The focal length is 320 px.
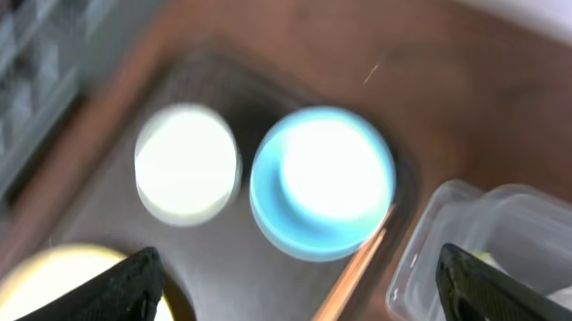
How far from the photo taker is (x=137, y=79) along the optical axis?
34.8cm

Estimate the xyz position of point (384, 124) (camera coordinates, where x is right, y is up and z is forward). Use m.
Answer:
(0.103, 0.037, 0.328)

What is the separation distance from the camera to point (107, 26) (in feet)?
1.012

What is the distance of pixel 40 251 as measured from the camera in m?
0.322

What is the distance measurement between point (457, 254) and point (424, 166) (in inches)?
10.03

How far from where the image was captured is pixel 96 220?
12.80 inches

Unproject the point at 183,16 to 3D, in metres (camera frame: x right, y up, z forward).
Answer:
(-0.116, 0.164, 0.359)

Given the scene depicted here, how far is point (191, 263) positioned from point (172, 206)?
5.9cm

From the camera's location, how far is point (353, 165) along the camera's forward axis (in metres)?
0.308

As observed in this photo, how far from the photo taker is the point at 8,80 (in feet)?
0.844

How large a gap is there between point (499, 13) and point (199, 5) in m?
0.336

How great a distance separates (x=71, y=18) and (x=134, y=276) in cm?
28.5

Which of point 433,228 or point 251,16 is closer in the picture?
point 433,228

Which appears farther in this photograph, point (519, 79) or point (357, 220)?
point (519, 79)

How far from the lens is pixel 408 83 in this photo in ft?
1.097

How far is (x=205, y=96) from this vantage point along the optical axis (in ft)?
1.118

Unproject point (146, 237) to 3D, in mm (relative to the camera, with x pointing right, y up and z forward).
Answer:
(-139, -77, 320)

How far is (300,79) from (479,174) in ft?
0.684

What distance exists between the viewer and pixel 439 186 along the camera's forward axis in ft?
1.036

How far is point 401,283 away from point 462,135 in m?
0.162

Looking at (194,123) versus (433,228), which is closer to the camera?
(433,228)
